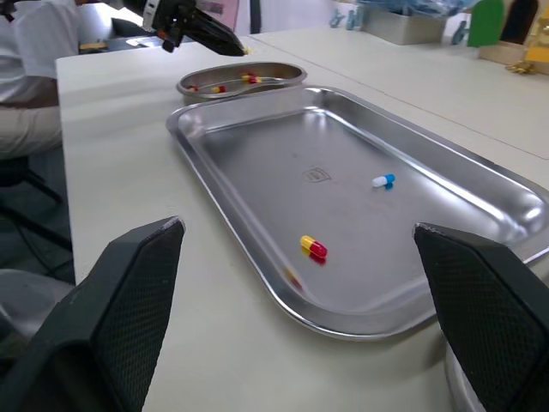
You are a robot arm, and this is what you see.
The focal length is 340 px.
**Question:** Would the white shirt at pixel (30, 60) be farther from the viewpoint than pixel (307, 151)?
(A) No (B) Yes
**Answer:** B

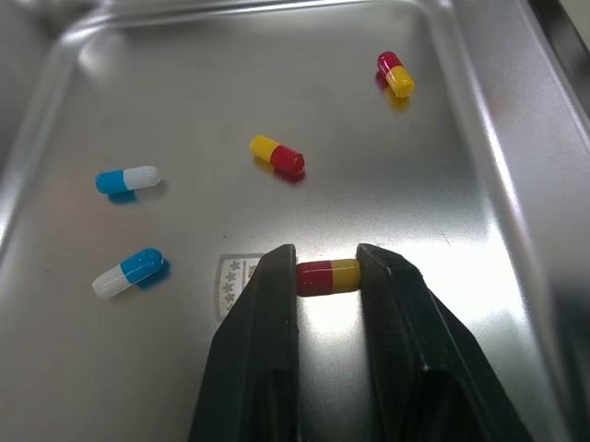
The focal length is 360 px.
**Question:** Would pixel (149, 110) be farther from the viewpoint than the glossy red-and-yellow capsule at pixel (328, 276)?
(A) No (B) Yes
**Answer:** B

